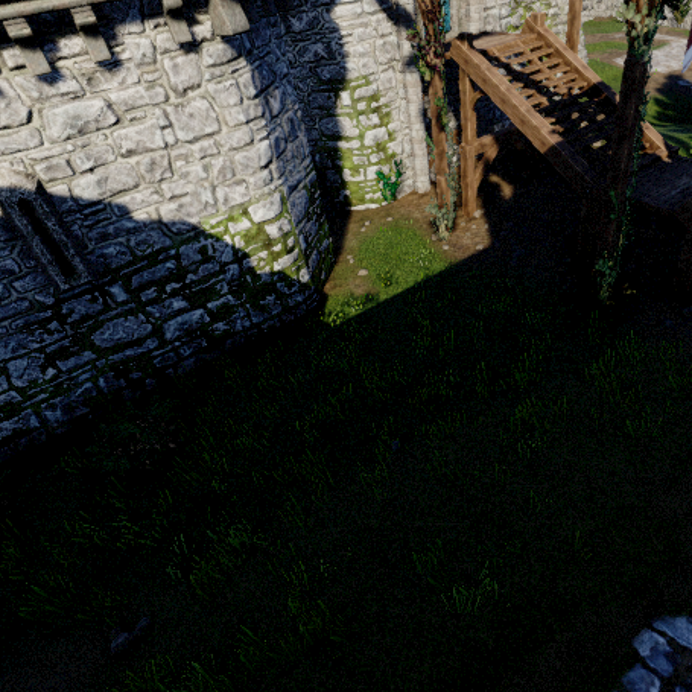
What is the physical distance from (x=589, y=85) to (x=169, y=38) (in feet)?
38.0

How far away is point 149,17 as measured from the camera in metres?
9.15

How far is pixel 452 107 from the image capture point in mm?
17857

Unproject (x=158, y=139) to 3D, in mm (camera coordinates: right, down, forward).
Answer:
(-3769, -4315, 10288)

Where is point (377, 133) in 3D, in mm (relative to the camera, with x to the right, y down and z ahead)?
(1237, -7710, 16994)

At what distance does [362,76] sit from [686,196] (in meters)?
10.6

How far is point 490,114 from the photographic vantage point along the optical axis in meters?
18.9

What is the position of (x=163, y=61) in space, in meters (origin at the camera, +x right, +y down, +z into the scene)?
(-3.48, -5.58, 9.61)

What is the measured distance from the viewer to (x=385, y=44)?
1548cm

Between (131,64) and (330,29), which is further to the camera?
(330,29)

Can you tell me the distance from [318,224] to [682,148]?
1247 cm

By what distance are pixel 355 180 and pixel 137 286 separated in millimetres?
9585

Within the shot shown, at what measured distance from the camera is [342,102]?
1629cm

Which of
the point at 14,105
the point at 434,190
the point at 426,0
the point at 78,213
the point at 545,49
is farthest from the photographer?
the point at 434,190

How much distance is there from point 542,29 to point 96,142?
13135 mm

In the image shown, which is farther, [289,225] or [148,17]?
[289,225]

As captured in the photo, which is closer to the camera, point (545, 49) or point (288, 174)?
point (288, 174)

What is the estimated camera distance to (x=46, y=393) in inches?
472

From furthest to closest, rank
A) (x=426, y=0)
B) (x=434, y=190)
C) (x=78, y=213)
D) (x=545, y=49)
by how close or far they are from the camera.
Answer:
(x=434, y=190), (x=545, y=49), (x=426, y=0), (x=78, y=213)

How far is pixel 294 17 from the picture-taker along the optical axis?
14971 millimetres

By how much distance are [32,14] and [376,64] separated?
10.5m

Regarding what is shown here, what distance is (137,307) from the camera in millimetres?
11954

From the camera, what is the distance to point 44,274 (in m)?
10.7
